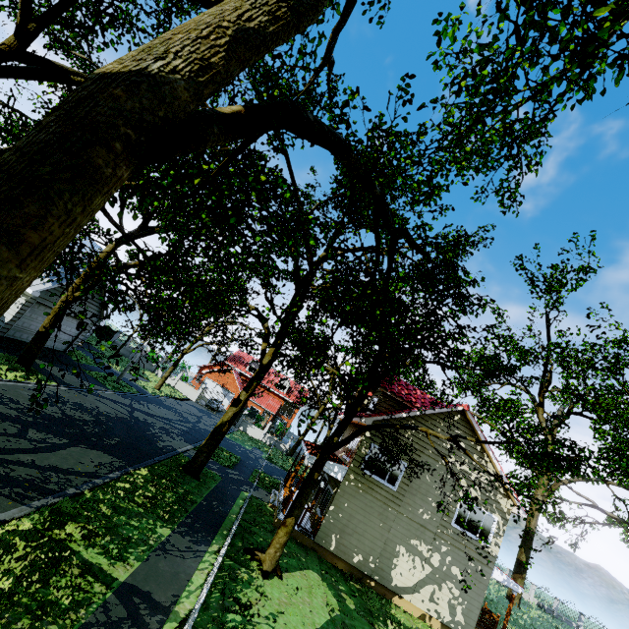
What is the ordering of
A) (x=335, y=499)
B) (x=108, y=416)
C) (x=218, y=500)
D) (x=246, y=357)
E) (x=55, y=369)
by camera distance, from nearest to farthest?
(x=218, y=500)
(x=335, y=499)
(x=108, y=416)
(x=55, y=369)
(x=246, y=357)

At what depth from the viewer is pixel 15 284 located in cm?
224

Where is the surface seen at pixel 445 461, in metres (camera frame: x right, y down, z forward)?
(4.26, 4.77, 10.21)

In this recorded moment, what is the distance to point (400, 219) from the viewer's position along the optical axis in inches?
632

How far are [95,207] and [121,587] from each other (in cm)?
827

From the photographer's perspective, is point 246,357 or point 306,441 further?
point 246,357

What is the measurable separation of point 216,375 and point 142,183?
43387 millimetres

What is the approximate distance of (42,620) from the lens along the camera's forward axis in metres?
5.26

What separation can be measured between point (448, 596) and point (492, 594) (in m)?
20.6

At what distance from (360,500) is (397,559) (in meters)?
2.96

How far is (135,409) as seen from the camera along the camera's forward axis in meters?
20.8

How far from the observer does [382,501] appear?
599 inches

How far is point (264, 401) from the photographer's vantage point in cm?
5119

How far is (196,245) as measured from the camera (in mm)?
14773

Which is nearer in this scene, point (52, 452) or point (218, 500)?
point (52, 452)

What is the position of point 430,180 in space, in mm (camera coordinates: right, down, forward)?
(3553, -4092, 9594)

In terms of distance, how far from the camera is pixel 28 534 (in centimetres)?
684

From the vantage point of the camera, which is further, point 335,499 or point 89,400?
point 89,400

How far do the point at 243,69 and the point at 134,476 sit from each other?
13.7m

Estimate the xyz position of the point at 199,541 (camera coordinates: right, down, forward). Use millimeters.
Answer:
(-3712, 7282, 10109)

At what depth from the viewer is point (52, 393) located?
1521 cm

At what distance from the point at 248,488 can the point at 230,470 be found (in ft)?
6.97

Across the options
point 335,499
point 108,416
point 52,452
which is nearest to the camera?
point 52,452
